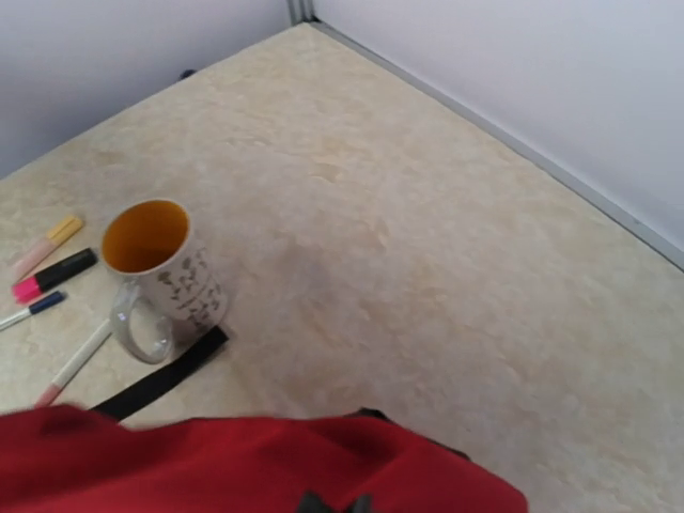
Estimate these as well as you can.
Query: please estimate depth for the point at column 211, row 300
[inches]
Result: 19.8 in
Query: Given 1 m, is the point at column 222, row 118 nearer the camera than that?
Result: yes
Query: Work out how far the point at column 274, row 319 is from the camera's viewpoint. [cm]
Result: 53.1 cm
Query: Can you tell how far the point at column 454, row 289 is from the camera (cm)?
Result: 53.1 cm
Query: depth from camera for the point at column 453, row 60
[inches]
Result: 27.2 in
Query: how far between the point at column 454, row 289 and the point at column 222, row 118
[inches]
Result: 16.5 in
